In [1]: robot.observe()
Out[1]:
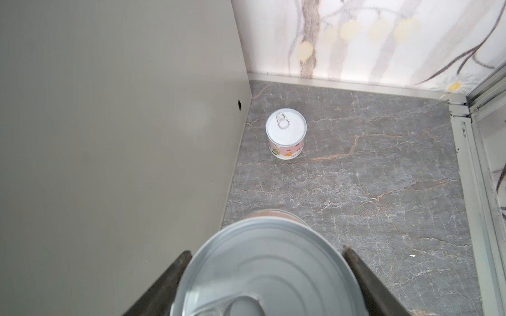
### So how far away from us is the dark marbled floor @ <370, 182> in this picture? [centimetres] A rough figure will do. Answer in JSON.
{"answer_cm": 35}

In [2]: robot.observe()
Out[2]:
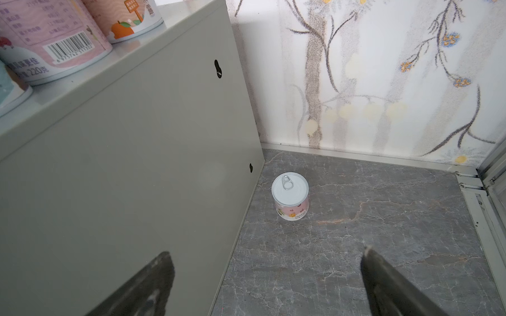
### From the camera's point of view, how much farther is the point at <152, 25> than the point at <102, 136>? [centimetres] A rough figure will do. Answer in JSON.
{"answer_cm": 6}

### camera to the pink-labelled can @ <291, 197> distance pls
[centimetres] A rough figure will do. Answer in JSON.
{"answer_cm": 37}

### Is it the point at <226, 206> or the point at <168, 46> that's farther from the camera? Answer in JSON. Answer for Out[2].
{"answer": "point at <226, 206>"}

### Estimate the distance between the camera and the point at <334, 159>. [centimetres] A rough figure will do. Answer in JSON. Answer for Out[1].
{"answer_cm": 37}

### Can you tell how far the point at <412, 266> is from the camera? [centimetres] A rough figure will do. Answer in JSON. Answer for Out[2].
{"answer_cm": 31}

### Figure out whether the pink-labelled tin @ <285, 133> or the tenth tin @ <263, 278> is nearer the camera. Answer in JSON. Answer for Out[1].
{"answer": "tenth tin"}

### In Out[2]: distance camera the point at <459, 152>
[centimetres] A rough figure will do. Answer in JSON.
{"answer_cm": 40}

